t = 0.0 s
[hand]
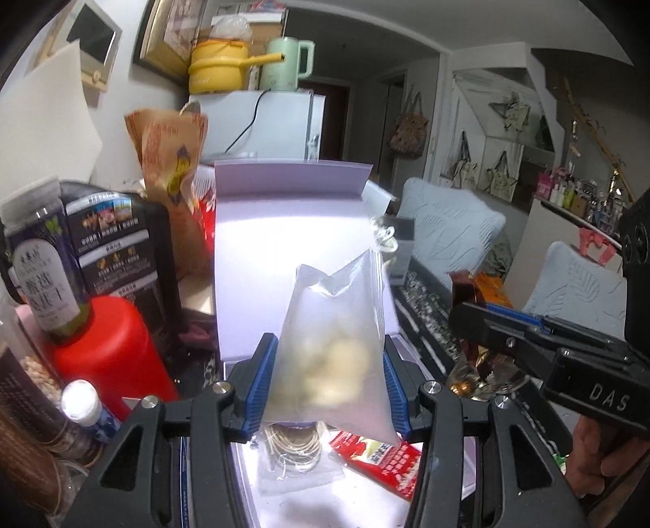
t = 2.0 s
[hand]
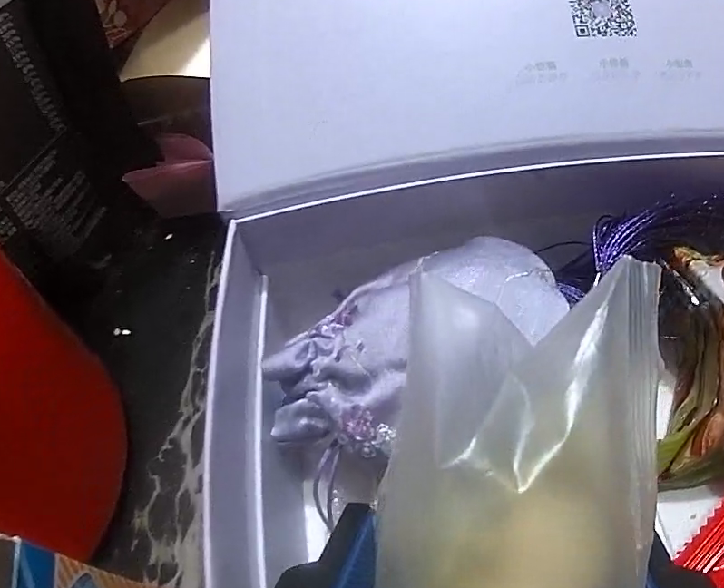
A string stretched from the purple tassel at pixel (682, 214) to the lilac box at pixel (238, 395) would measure 0.130m.
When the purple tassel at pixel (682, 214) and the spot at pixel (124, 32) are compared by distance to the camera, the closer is the purple tassel at pixel (682, 214).
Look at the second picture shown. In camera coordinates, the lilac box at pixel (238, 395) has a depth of 0.128m.
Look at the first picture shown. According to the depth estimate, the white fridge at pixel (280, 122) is 0.778m from the camera.
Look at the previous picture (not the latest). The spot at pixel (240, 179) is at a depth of 0.309m.
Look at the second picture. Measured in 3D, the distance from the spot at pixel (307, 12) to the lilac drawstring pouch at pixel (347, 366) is 0.100m.
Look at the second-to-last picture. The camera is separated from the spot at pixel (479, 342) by 0.104m.
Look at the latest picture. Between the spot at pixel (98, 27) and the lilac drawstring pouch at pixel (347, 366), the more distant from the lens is the spot at pixel (98, 27).
